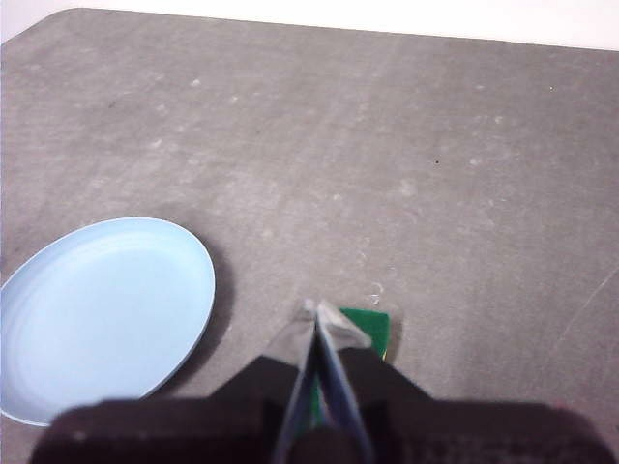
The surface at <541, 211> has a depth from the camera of 43.0 centimeters.
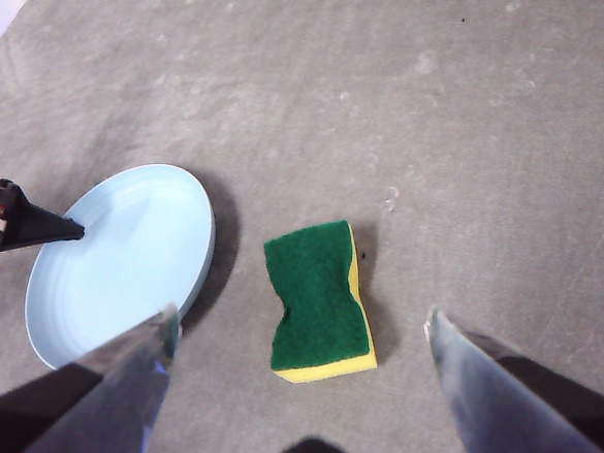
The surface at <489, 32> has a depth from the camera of 39.9 centimeters.
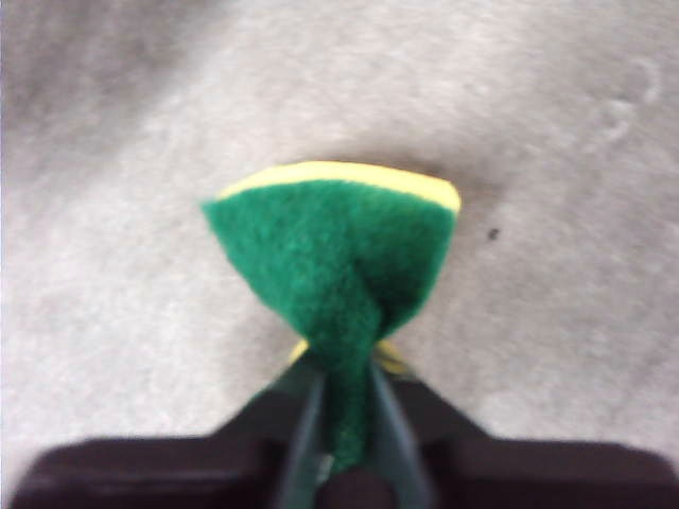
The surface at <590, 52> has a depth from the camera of 13.1 centimeters.
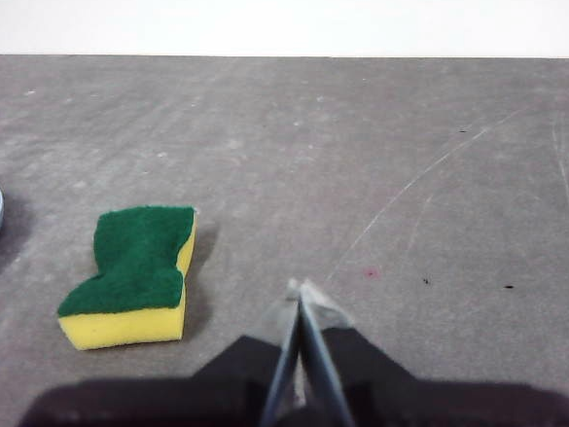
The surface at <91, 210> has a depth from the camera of 38.9 centimeters.
